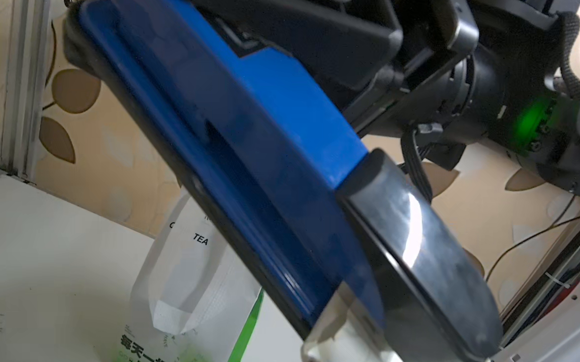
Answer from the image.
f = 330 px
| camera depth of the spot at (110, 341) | 42.1 cm. |
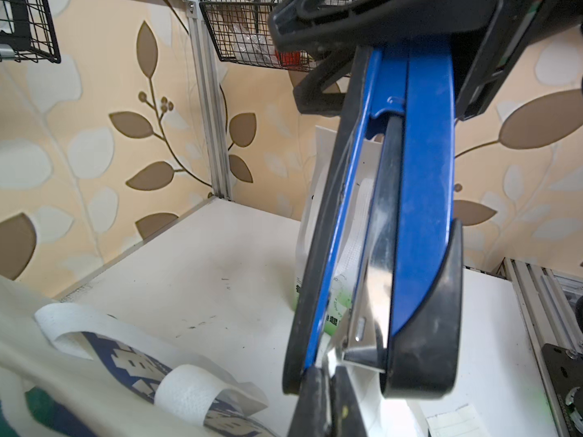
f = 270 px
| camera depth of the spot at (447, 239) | 8.7 cm. |
